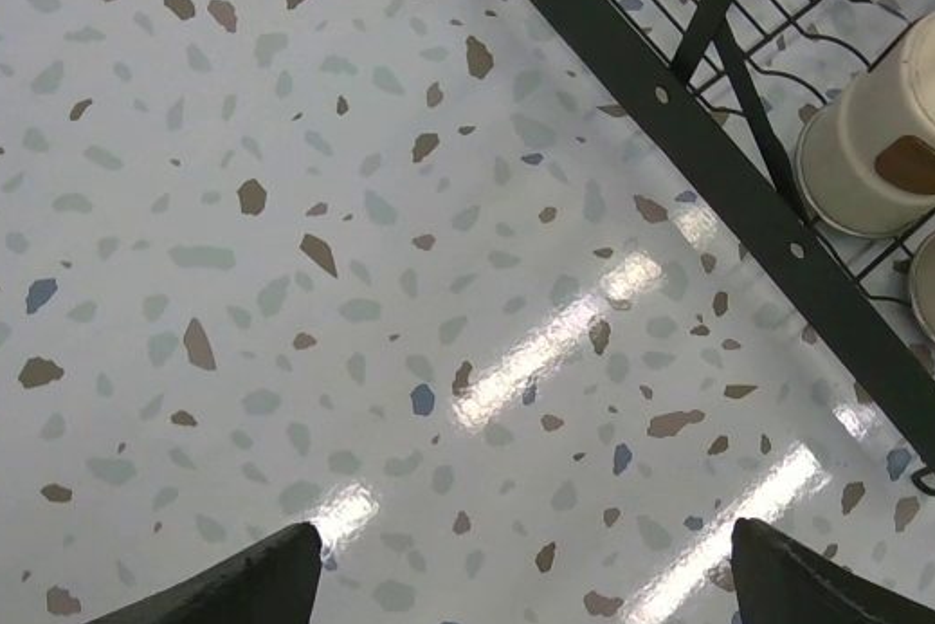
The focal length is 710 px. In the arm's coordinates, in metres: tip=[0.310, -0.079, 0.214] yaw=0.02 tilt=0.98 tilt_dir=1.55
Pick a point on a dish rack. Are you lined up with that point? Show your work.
Dish rack: at (798, 31)
Where the gripper would land, going straight down: (513, 522)
Error right in the picture: about 0.157 m
Error up in the picture: about 0.273 m
Picture right, in the arm's axes = (cos(yaw), sin(yaw)) = (cos(0.02), sin(0.02)) = (1.000, 0.020)
Picture up, in the arm's axes = (-sin(yaw), cos(yaw)) = (-0.020, 1.000)
Move = error right * picture right + error up * picture up = 0.157 * (1.000, 0.020) + 0.273 * (-0.020, 1.000) = (0.152, 0.276) m
Goal = tip + move = (0.310, -0.079) + (0.152, 0.276) = (0.462, 0.197) m
Distance to move = sqrt(0.152^2 + 0.276^2) = 0.315 m
Lined up (within 0.02 m)? 0.315 >= 0.02, so no
